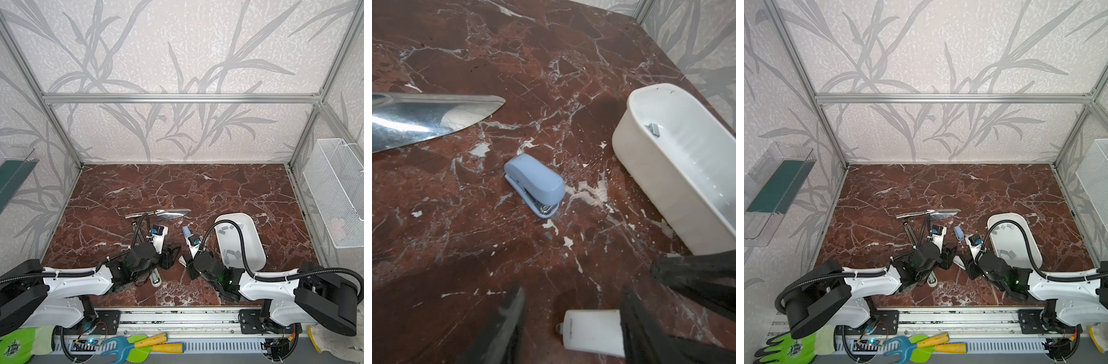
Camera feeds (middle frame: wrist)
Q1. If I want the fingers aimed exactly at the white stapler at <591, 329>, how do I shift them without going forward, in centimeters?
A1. right 1.5 cm / down 5.9 cm

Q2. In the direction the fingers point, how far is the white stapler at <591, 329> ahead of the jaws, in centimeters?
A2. 2.0 cm

